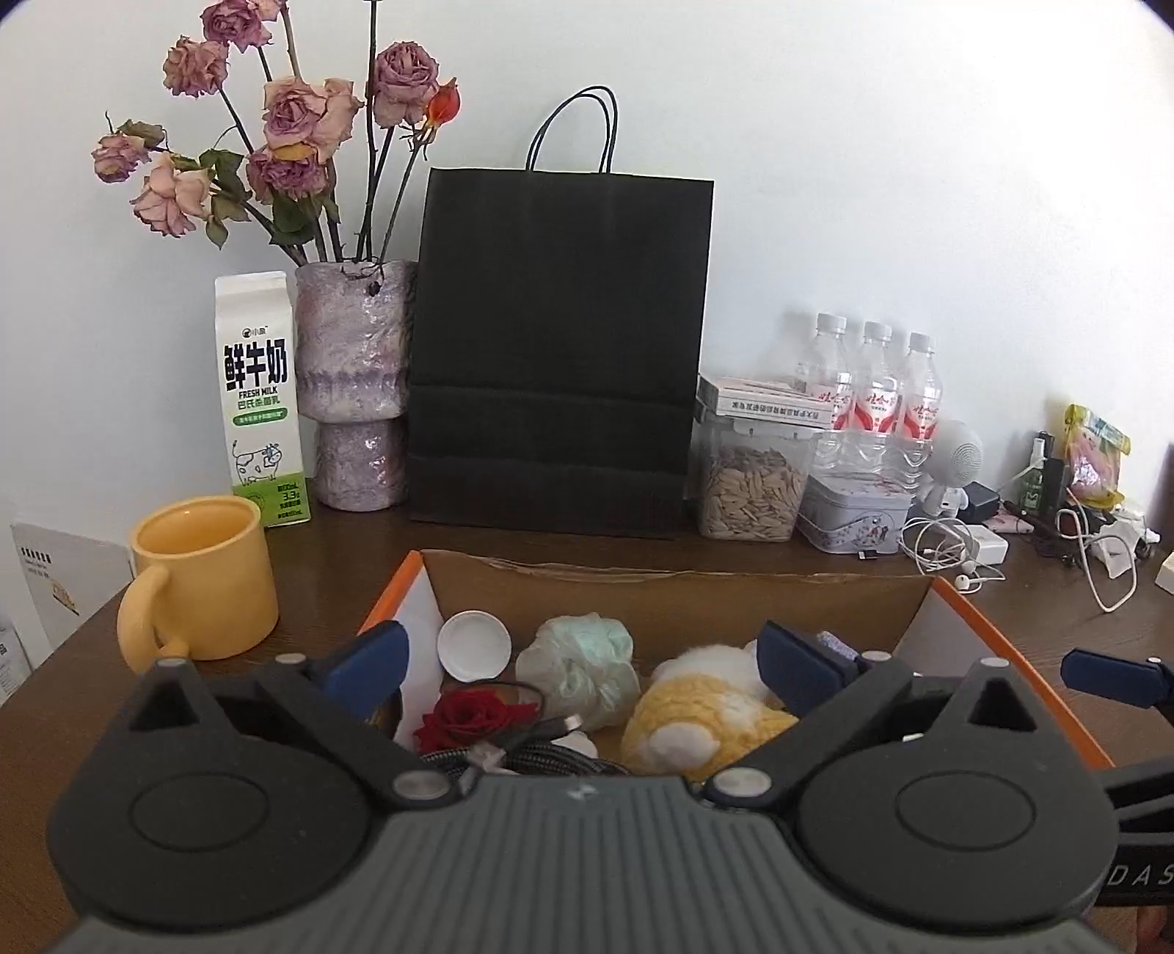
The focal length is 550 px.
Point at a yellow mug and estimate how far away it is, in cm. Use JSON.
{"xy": [202, 597], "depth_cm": 26.0}
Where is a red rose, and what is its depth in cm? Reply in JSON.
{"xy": [467, 717], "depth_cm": 22.9}
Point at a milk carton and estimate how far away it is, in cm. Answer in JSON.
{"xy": [254, 316], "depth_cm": 39.0}
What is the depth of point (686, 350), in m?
0.45
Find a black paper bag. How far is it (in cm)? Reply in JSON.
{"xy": [560, 289], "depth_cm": 44.5}
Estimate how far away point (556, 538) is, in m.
0.50
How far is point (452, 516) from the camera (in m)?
0.50
